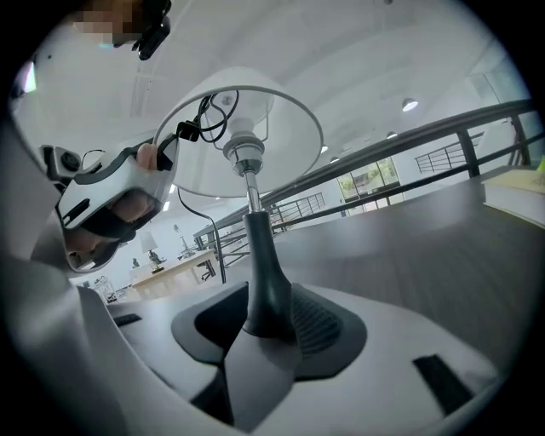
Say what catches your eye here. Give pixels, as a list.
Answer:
- shade (294, 146)

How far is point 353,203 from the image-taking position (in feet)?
2.097
